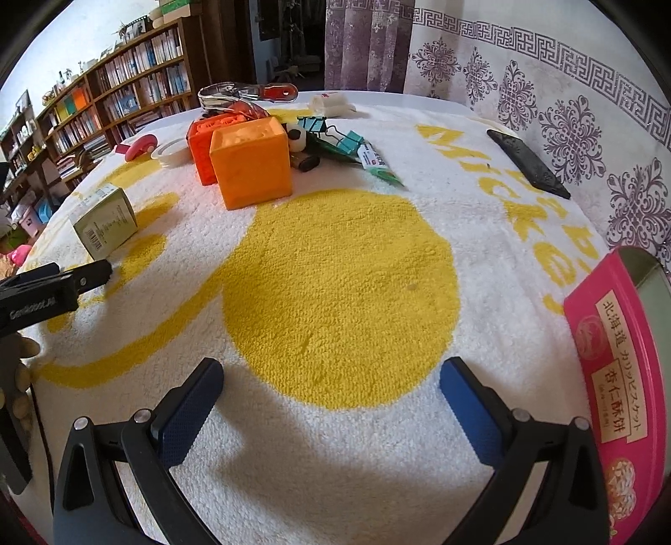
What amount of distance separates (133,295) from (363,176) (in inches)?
7.80

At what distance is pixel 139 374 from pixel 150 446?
77 mm

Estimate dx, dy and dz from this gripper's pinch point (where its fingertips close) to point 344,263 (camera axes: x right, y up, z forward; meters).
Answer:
(0.006, 0.050, 0.017)

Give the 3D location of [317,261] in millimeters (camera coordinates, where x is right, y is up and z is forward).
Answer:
(-8, 14, 147)

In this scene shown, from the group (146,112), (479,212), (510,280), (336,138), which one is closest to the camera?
(510,280)

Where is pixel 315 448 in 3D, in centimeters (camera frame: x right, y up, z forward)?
(-0.6, -6.6, 9.0)

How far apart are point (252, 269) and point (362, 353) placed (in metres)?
0.078

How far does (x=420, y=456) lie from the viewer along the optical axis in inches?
3.36

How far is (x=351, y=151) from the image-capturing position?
0.710 feet

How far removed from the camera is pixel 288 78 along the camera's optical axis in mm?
2539

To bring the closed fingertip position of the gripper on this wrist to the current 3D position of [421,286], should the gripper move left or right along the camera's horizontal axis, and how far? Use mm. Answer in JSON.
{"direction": "right", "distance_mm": 49}

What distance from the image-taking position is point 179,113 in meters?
0.431

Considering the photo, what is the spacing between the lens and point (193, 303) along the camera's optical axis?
0.428ft

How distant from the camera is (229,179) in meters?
0.159

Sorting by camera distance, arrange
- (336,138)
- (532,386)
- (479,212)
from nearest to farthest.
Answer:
1. (532,386)
2. (479,212)
3. (336,138)

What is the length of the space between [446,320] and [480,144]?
296mm

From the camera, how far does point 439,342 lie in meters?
0.116

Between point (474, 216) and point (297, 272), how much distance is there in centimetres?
14.2

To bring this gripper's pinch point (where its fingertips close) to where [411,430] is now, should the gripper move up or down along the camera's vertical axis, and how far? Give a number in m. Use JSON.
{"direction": "down", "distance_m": 0.024}

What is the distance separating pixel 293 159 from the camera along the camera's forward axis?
0.687ft

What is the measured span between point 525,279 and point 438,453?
126 millimetres

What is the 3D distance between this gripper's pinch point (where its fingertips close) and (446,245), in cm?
10.0

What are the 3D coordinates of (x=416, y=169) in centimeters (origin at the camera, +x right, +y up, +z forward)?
(7.9, 10.7, 21.1)

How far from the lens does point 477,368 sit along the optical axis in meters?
0.107

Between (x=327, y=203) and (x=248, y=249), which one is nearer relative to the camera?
(x=248, y=249)

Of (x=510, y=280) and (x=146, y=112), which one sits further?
(x=146, y=112)

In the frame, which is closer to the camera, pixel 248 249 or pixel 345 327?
pixel 345 327
